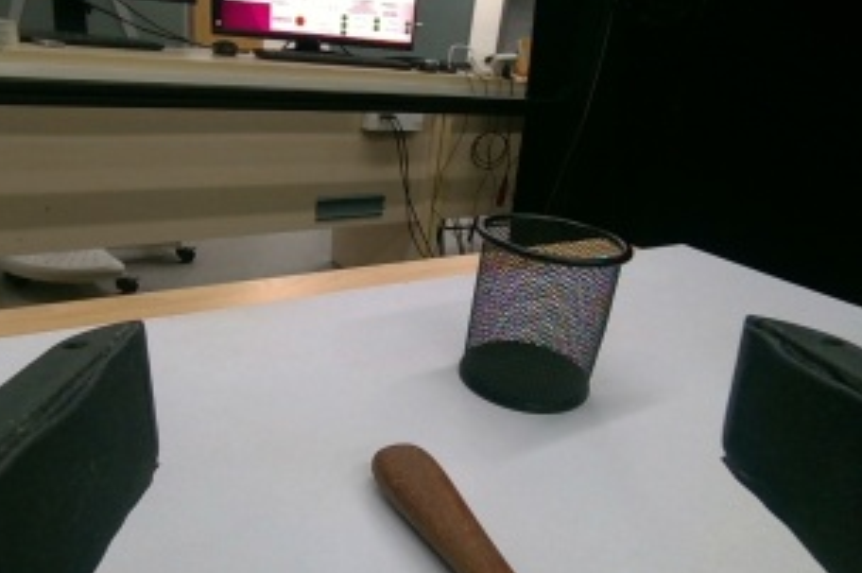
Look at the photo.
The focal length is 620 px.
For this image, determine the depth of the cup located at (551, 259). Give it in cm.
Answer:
About 32.3 cm
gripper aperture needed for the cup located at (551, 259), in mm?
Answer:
About 76 mm
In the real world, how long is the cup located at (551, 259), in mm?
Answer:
About 124 mm
